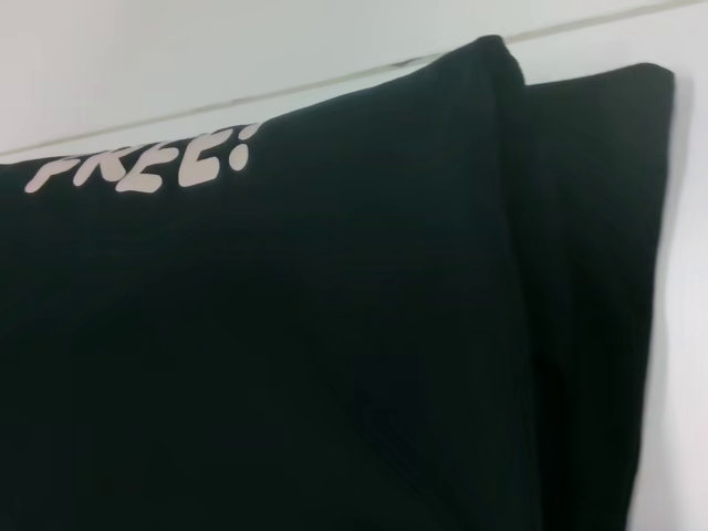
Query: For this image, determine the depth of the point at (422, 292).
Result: I'd estimate 26.7 centimeters.
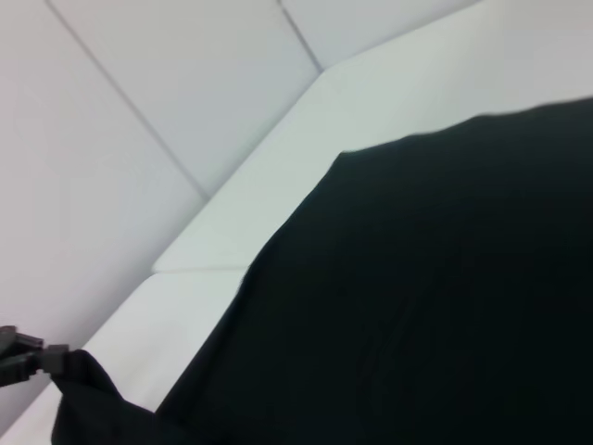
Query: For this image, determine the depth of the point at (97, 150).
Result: I'd estimate 90.6 centimeters.
